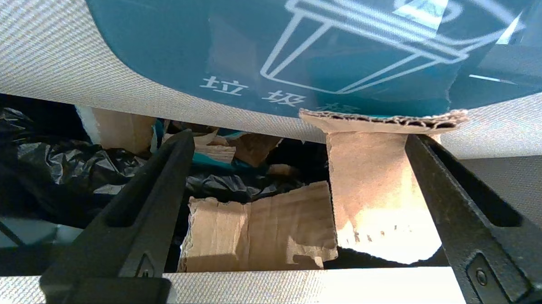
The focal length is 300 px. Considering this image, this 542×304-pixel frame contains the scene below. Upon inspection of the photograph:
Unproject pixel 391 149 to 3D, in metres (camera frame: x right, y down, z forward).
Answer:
(0.053, -0.001, 0.129)

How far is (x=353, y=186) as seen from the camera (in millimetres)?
128

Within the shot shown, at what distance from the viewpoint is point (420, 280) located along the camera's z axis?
0.167 metres

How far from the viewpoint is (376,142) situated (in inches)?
5.11

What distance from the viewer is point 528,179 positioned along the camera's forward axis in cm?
19.5

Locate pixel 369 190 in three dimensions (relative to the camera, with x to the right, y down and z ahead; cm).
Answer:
(4.3, 1.6, 12.7)

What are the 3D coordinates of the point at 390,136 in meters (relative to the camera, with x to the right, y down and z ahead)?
(0.053, -0.007, 0.129)

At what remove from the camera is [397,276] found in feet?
0.544

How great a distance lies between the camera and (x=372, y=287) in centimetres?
16.1

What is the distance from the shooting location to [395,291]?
0.536 ft

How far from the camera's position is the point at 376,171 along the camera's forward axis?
12.8 centimetres

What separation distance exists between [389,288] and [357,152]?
0.288ft

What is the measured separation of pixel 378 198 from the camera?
0.415ft
